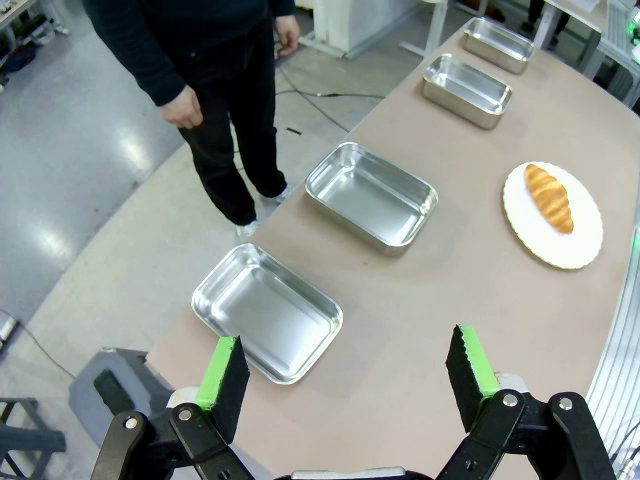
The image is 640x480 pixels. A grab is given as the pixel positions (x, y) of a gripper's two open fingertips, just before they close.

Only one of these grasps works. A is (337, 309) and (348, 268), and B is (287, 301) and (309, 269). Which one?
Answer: B

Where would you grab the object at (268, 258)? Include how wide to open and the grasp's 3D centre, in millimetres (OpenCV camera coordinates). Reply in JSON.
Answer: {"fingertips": [[271, 286], [294, 262]], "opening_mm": 48, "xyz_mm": [-52, 41, 512]}

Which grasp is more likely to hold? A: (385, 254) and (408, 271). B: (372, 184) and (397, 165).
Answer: B

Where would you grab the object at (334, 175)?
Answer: [[403, 227], [427, 242]]

